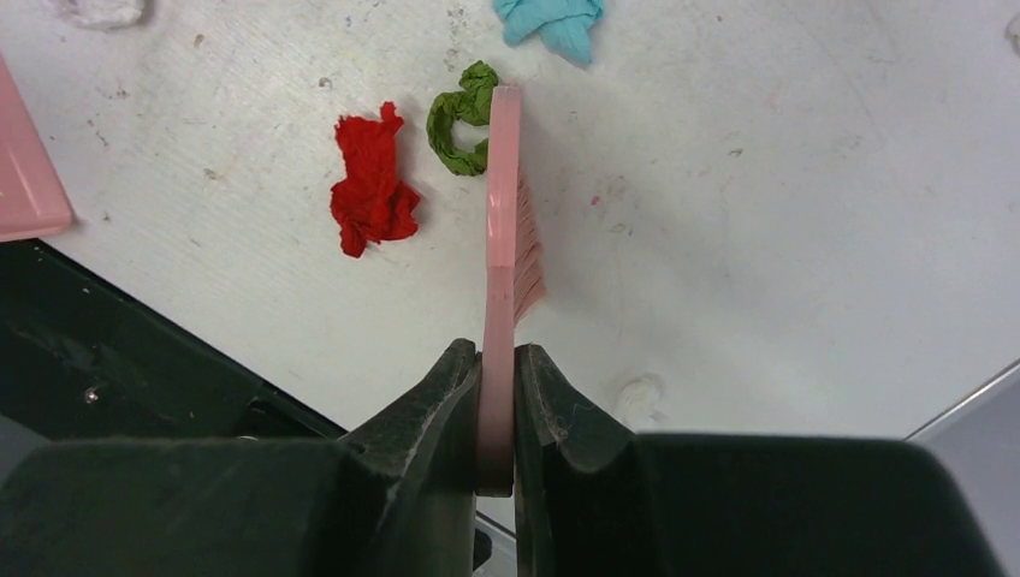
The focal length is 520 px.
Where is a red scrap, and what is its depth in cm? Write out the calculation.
Position in the image: (373, 203)
Edge pixels: (355, 116), (383, 239)
Apparent size = √((383 - 355)² + (239 - 116)²) = 126 px
True size ≈ 6.3 cm
Depth = focal length × true size / apparent size = 520 × 6.3 / 126 = 26.0 cm
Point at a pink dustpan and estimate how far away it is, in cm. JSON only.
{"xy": [33, 198], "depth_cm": 28.4}
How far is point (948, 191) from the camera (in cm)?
26.9
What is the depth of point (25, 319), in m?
0.316
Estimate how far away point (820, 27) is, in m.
0.240
